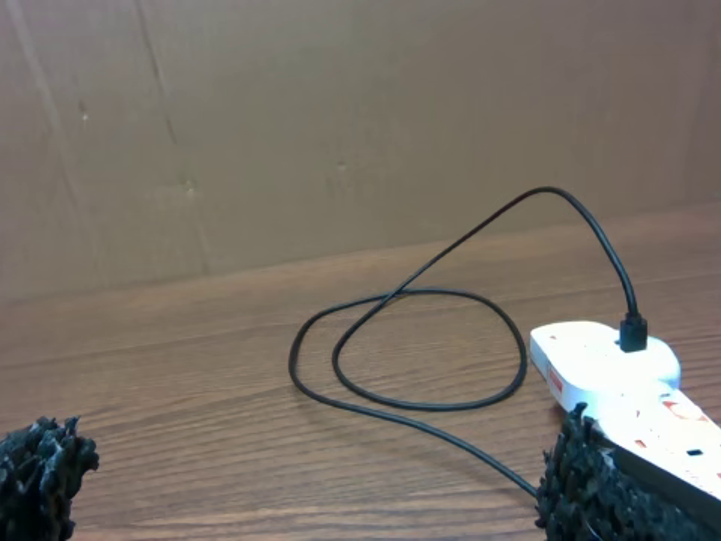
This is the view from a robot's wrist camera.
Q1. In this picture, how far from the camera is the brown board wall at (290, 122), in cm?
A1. Around 56.7 cm.

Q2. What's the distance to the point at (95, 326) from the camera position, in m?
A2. Around 0.540 m.

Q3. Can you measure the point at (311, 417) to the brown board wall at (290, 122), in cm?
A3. Around 35.0 cm.

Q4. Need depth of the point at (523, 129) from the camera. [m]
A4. Around 0.589 m.

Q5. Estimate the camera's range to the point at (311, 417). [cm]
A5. Around 36.9 cm.

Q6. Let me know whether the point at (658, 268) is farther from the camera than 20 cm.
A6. Yes.

